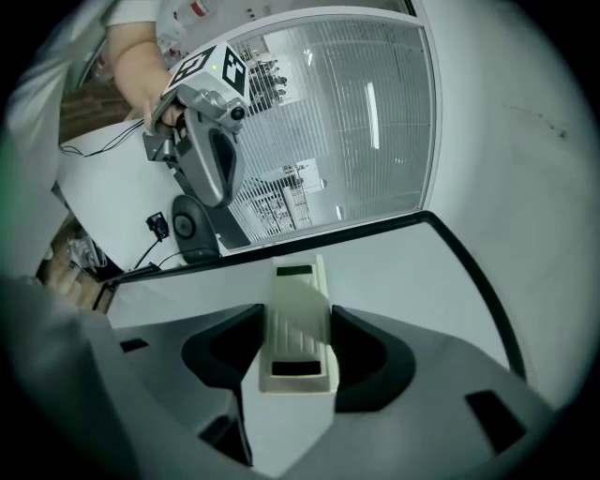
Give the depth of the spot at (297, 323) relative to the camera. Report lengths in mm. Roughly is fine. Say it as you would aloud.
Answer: Ninety millimetres
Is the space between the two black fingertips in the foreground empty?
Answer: No, it's holding something.
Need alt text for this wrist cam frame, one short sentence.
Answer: A gripper holds a pale slotted part over a white table while a person's hand holds another device nearby.
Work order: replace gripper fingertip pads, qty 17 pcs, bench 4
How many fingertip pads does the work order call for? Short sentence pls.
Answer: The work order calls for 17 pcs.
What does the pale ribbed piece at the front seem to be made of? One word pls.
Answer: Plastic
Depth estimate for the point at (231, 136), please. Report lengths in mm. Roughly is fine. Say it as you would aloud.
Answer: One hundred forty-five millimetres
